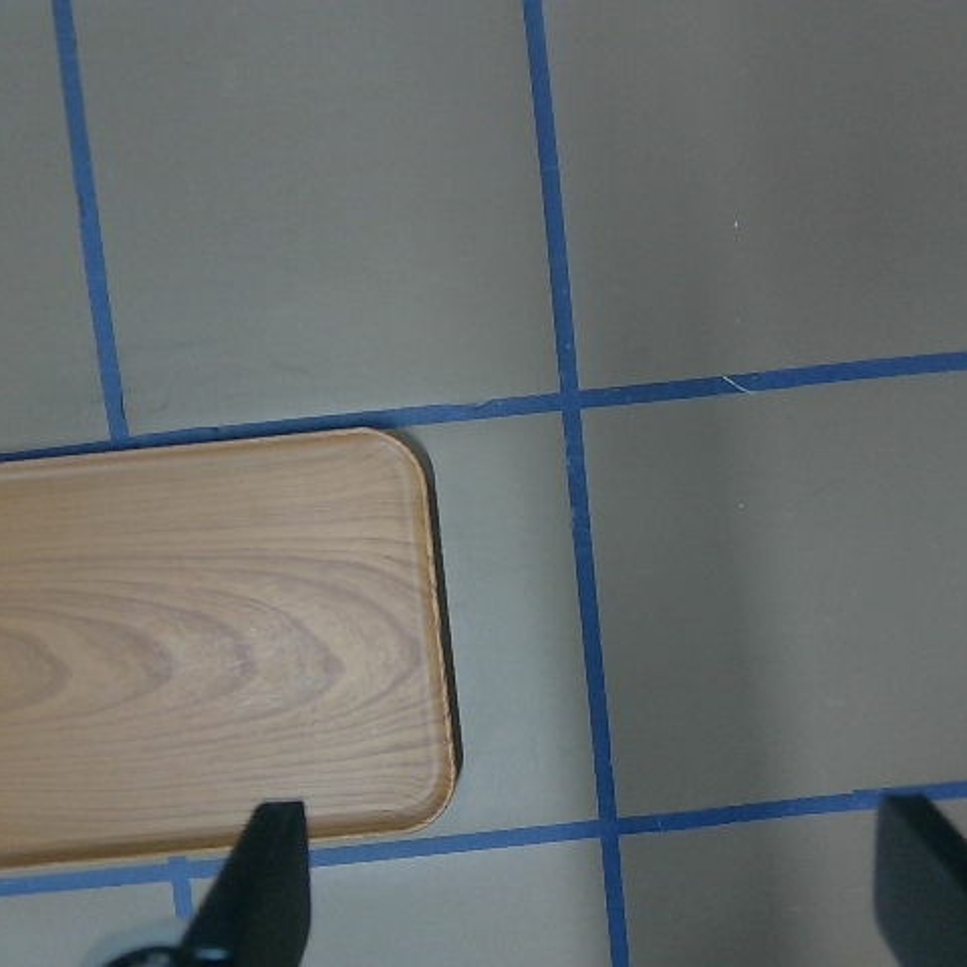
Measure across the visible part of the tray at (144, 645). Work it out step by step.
Real size ≈ 22.7 cm
Opposite edges: (138, 449), (176, 852)
Size in pixels = √((176 - 138)² + (852 - 449)²) = 405 px
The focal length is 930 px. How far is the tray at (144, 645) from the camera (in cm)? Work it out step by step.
Distance from the camera = focal length × real size / size in pixels = 930 × 22.7 / 405 = 52.1 cm
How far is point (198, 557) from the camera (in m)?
0.510
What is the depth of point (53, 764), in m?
0.519
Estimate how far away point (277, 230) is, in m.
0.496
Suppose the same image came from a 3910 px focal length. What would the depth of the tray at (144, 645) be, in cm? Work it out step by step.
Distance from the camera = focal length × real size / size in pixels = 3910 × 22.7 / 405 = 219.2 cm
